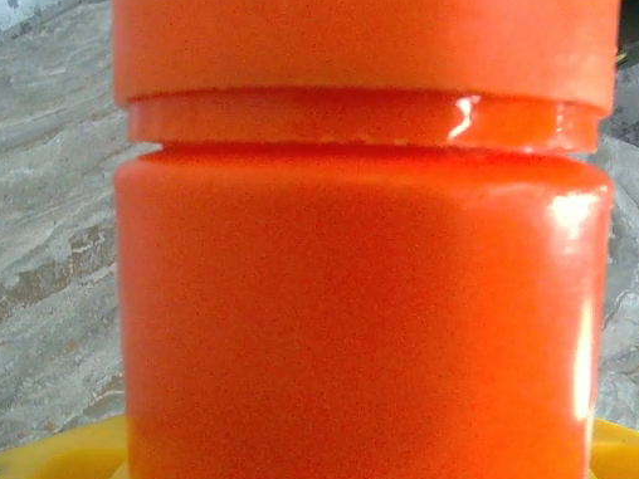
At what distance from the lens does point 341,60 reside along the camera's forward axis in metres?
0.04

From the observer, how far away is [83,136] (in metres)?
0.42

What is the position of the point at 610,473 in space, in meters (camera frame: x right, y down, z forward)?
(0.041, 0.033, 0.067)

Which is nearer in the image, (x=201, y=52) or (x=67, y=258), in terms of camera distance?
(x=201, y=52)

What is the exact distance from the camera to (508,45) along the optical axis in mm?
42

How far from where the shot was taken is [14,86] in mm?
445

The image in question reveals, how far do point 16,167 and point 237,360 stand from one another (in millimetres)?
413

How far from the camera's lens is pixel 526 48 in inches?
1.68

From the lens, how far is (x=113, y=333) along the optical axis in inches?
12.46

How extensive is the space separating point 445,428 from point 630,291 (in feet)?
1.46

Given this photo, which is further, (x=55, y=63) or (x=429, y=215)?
(x=55, y=63)

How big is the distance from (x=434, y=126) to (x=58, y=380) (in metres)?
0.31

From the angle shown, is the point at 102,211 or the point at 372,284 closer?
the point at 372,284

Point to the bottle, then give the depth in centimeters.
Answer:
(361, 313), 4.4 centimeters

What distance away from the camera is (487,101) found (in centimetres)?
4.4

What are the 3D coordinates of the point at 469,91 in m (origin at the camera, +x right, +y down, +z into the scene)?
(0.013, -0.013, 0.043)

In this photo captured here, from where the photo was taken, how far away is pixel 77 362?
11.86 inches

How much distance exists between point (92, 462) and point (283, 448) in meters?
0.04
